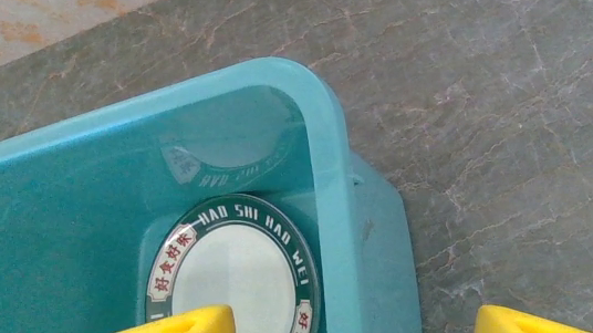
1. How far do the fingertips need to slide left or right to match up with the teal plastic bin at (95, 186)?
left 0.200 metres
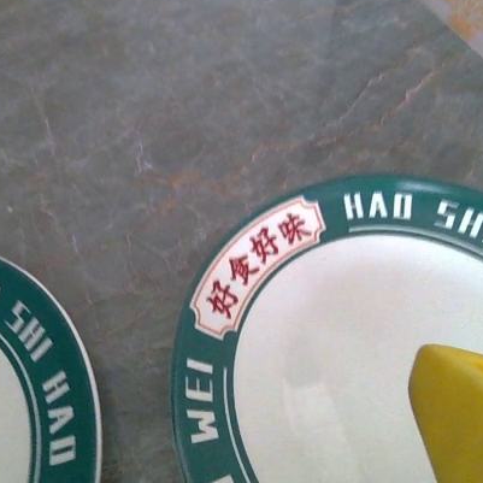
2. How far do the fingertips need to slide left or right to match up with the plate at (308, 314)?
right 0.049 metres
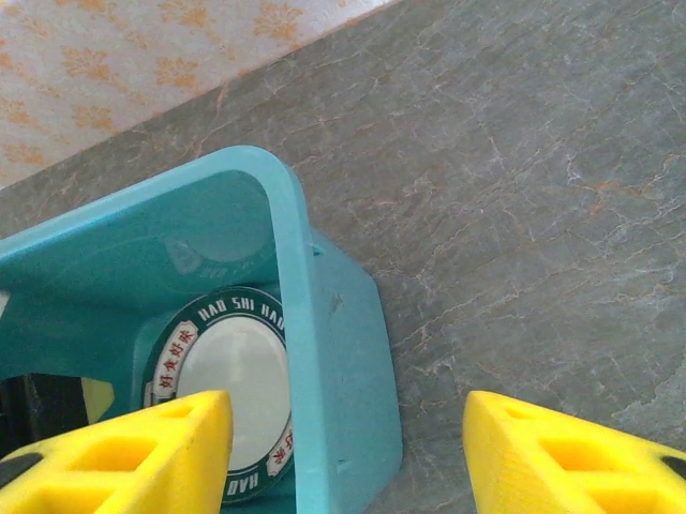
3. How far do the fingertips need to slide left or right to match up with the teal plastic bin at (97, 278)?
left 0.205 metres
